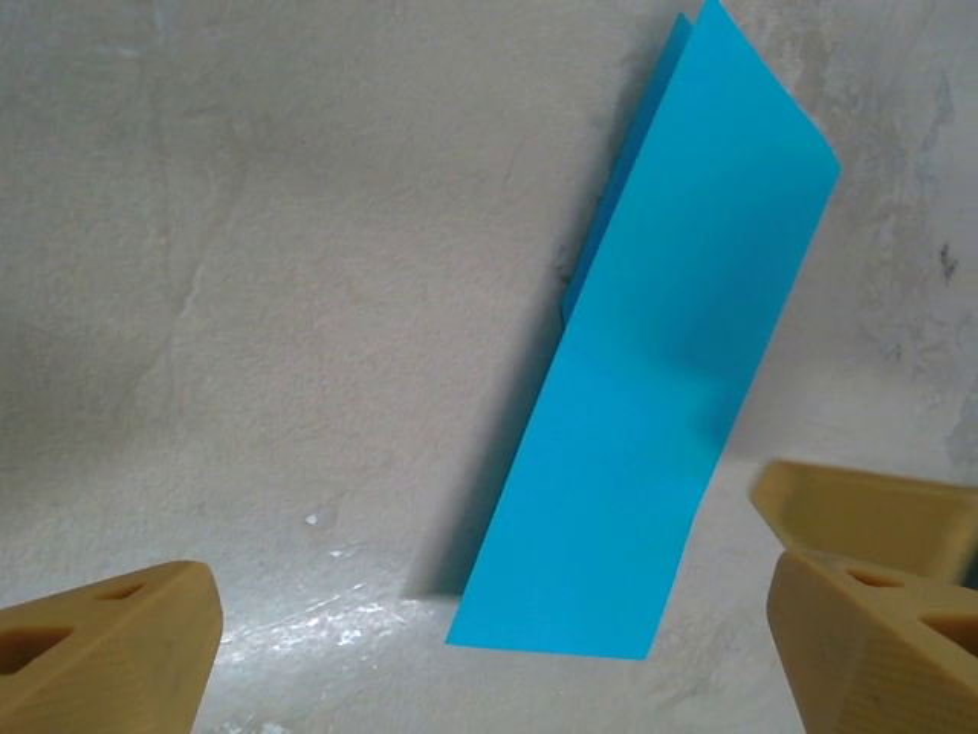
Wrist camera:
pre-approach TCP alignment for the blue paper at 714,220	Right 7.5 cm and up 2.8 cm.
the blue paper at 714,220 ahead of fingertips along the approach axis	13.0 cm.
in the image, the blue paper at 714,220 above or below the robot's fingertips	Above.
